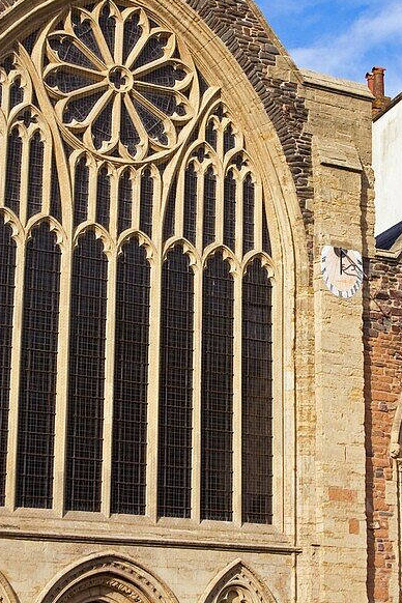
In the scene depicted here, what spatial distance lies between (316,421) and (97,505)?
10.9ft

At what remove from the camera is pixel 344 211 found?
814 inches

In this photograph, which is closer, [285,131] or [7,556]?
[7,556]

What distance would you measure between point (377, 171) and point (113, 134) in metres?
12.6

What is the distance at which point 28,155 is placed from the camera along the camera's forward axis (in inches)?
748

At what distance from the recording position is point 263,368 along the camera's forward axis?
2002 centimetres

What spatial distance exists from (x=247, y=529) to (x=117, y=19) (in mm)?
7584

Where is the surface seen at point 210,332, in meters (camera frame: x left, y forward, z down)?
(-0.14, 19.78, 0.43)

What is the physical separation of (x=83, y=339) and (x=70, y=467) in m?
1.73

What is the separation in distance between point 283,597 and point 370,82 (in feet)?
60.8

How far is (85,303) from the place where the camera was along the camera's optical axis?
18.9 m

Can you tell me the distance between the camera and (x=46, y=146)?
19.1 m

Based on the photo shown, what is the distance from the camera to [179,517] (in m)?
18.9

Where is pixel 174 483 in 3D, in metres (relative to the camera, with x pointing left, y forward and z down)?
(0.36, 19.01, 2.47)

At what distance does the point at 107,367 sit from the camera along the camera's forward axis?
18.8 metres

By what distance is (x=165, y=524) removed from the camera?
61.4 ft

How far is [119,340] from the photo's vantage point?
19.0 metres

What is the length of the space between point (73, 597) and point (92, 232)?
489 centimetres

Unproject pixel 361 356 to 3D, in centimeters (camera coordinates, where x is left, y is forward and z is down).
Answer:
(-231, 2006, 80)
